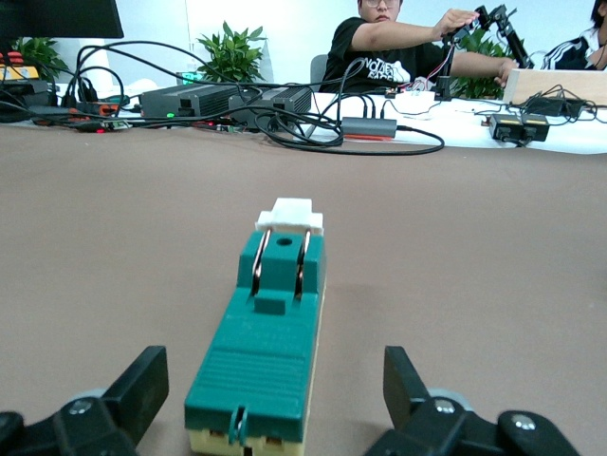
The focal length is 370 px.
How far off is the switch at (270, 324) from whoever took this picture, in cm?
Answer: Approximately 16.4 cm.
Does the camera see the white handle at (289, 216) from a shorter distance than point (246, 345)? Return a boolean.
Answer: false
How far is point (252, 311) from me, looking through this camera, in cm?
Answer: That's 17.2 cm.
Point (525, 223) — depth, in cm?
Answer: Point (525, 223) sits about 33.2 cm away.
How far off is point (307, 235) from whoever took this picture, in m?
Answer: 0.207 m from the camera.
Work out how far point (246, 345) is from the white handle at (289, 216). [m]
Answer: Approximately 0.087 m.
